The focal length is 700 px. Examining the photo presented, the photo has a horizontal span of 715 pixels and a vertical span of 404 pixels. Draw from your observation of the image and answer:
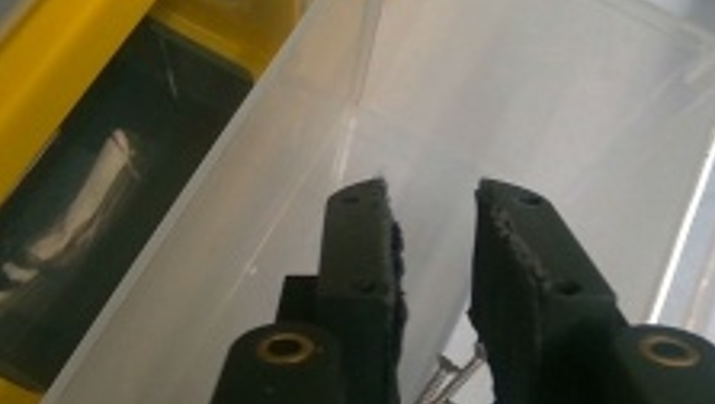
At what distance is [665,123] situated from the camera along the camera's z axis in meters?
0.143

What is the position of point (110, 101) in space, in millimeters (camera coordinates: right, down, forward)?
(-69, -28, 196)

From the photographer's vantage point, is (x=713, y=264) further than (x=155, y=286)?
Yes

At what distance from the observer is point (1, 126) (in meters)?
0.087

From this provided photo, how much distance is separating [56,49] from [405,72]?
0.156 m

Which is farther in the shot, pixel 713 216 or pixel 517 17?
pixel 713 216

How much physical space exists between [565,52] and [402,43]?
0.294 feet

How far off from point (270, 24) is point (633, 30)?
3.94 inches

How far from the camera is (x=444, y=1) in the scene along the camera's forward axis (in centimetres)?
16.2

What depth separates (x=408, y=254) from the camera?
8.42 inches

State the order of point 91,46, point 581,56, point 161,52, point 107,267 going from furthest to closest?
point 161,52
point 107,267
point 581,56
point 91,46

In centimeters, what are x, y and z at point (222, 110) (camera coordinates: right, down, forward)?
(-3.8, -2.6, 19.6)

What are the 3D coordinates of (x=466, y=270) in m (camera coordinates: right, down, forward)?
(0.033, 0.021, 0.213)

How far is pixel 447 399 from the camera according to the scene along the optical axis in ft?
0.647

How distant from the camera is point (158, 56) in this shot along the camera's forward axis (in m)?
0.200

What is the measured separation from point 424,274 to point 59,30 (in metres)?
0.142

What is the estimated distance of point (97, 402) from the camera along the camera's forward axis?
11.7 centimetres

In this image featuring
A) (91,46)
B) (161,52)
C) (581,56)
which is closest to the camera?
(91,46)

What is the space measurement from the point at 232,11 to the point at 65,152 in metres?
0.060

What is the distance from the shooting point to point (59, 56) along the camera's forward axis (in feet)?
0.298

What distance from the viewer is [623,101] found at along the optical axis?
0.151 metres

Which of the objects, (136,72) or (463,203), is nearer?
(136,72)

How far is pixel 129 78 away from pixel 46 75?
11.2 cm
